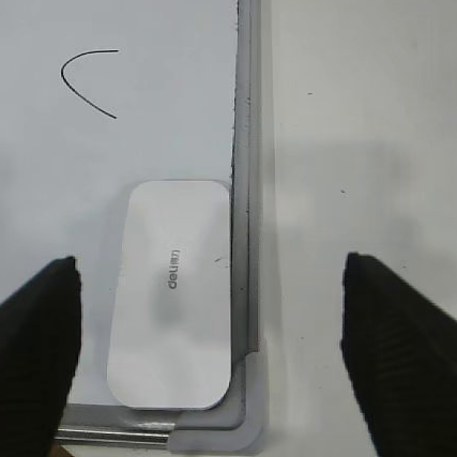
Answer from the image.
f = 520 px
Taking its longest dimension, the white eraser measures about 130 mm.
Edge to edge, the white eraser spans 60 mm.
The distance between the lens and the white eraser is 272 mm.
